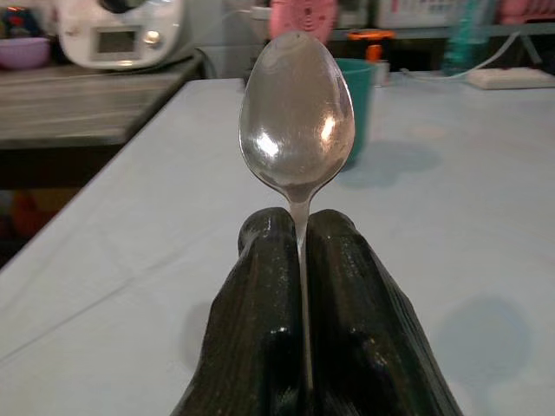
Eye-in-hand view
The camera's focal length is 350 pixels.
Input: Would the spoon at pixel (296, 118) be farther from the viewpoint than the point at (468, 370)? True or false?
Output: False
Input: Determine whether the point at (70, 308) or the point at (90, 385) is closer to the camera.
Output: The point at (90, 385)
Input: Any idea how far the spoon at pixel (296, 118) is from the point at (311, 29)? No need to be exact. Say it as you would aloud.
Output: Sixty-three centimetres
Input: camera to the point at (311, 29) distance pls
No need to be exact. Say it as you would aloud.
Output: Sixty-seven centimetres
